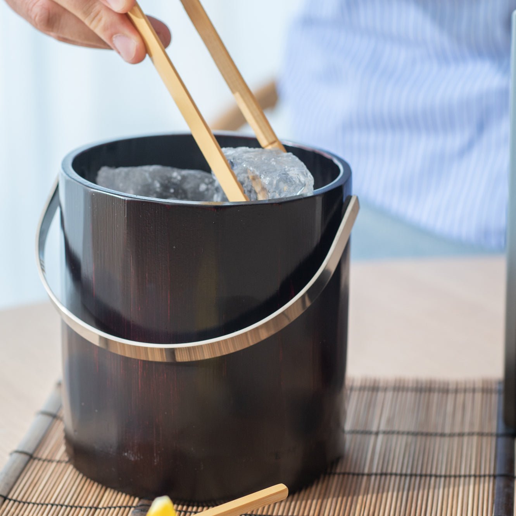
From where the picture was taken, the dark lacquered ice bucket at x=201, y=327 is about 451 millimeters away.
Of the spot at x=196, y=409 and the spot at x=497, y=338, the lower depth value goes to the spot at x=196, y=409.
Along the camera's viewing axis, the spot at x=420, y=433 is 551 millimeters out.
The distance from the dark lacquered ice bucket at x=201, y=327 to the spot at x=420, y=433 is 160 millimeters.
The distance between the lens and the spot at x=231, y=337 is 446 millimeters.
